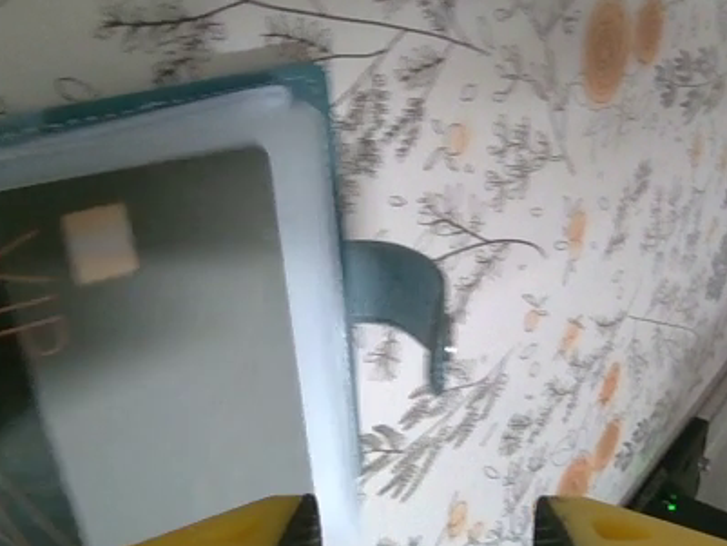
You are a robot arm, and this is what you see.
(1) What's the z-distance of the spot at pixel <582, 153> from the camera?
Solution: 258 millimetres.
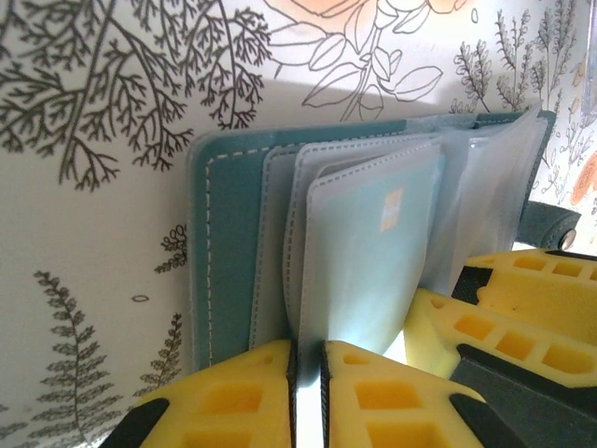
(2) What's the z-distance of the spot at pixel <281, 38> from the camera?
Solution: 70 millimetres.
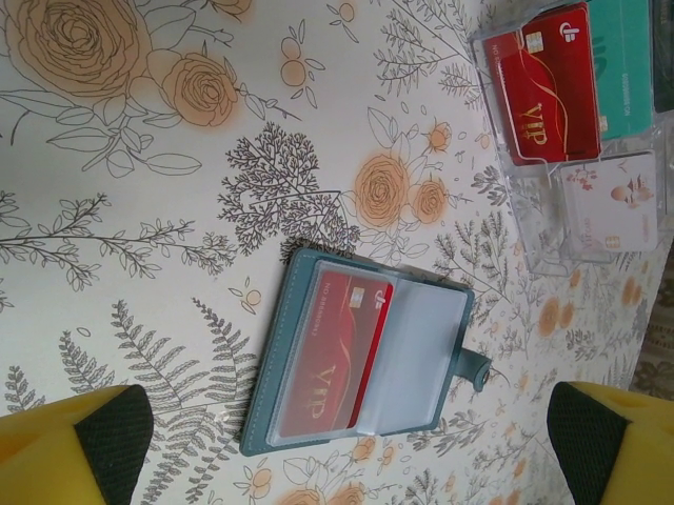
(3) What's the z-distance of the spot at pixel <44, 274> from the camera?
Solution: 138 millimetres.
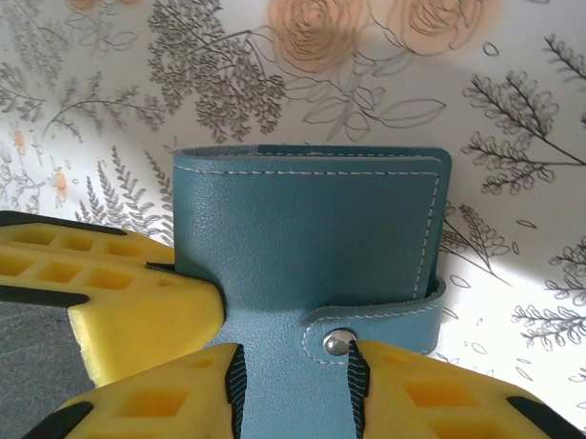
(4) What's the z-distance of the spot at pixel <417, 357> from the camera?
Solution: 78 millimetres.
